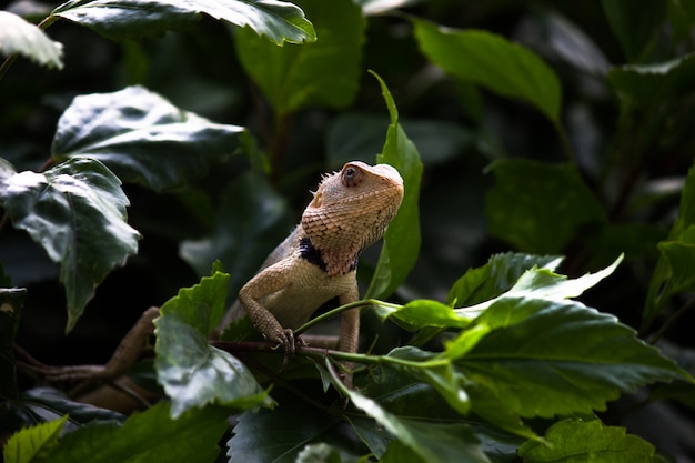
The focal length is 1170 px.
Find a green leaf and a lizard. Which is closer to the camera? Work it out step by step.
Green leaf: pixel (554, 359), depth ≈ 23.7 cm
Lizard: pixel (293, 268), depth ≈ 30.6 cm
Compare the depths: 23.7 < 30.6
Closer: green leaf
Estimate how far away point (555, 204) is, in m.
0.367
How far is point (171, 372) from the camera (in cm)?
22.8
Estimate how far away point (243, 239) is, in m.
0.352
